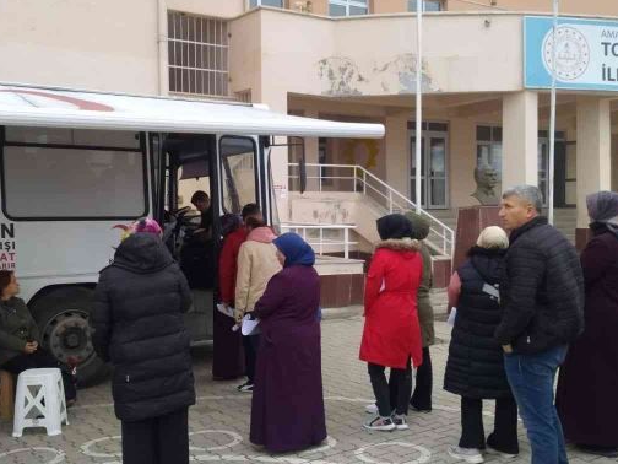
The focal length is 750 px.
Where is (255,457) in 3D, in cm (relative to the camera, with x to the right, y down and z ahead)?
(-38, 158, 526)

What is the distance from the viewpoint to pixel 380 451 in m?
5.42

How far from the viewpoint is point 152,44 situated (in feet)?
43.1

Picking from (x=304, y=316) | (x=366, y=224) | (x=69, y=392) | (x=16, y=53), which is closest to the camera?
(x=304, y=316)

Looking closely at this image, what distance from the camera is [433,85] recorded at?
16.0 m

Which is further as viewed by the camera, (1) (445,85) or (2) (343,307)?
(1) (445,85)

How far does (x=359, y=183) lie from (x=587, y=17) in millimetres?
6241

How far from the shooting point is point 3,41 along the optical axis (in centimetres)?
1163

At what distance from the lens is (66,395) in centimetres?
626

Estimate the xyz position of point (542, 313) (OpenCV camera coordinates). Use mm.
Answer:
(1271, 445, 4172)

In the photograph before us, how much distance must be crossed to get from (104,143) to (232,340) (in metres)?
2.31

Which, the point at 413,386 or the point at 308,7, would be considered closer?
the point at 413,386

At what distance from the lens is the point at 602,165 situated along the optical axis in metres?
18.0

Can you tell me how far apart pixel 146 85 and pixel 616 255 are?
9.80m

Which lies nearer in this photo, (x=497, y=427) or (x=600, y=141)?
(x=497, y=427)

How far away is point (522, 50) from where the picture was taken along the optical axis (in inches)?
638

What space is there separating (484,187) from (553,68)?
3692 mm

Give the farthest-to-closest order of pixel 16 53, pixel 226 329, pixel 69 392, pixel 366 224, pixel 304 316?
pixel 366 224 → pixel 16 53 → pixel 226 329 → pixel 69 392 → pixel 304 316

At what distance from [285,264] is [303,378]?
805 millimetres

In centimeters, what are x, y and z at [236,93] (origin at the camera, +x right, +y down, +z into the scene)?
(-154, -291, 1565)

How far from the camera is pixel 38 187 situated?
6.66m

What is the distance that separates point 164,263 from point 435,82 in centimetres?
1261

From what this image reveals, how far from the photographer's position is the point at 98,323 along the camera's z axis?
13.9 feet
